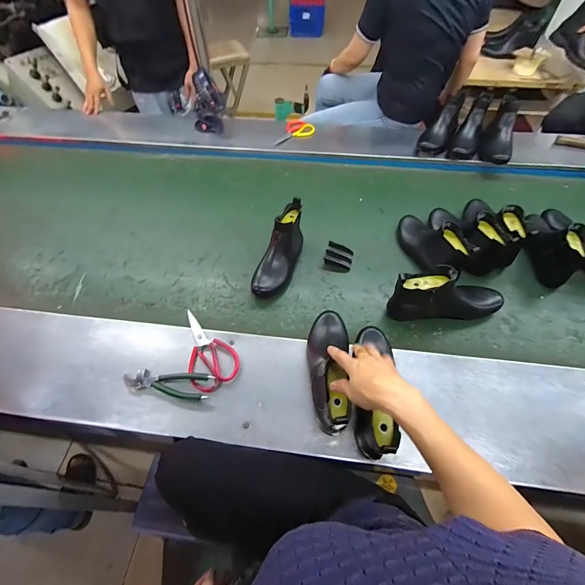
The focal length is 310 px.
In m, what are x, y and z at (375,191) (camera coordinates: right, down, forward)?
(0.275, -0.338, 1.041)

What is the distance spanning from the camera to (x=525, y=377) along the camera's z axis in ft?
2.09

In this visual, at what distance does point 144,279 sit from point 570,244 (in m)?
1.08

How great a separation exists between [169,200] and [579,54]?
6.439 ft

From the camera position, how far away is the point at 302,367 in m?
0.66

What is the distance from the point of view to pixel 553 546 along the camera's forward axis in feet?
0.67

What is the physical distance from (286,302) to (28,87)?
1744 millimetres

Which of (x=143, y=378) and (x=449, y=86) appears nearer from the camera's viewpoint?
(x=143, y=378)

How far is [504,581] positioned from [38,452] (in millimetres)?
1761

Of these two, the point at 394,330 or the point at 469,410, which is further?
the point at 394,330

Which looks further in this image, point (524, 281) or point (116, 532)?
point (116, 532)

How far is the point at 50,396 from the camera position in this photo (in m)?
0.67

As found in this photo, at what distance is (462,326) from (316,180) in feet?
2.24

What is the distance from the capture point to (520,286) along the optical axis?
2.733ft

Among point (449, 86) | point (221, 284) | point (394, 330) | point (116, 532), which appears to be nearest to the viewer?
point (394, 330)

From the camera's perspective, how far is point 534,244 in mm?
836

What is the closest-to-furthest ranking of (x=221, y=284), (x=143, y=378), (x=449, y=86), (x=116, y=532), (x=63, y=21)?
(x=143, y=378) → (x=221, y=284) → (x=116, y=532) → (x=449, y=86) → (x=63, y=21)

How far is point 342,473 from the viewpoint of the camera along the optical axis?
546 mm

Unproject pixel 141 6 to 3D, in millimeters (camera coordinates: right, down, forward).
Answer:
(-613, -1161, 1267)

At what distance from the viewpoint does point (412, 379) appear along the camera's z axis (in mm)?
649

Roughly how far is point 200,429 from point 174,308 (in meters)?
0.32

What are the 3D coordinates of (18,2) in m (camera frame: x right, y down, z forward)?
(-1.247, -1.320, 1.418)

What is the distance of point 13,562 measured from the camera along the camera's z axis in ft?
3.55
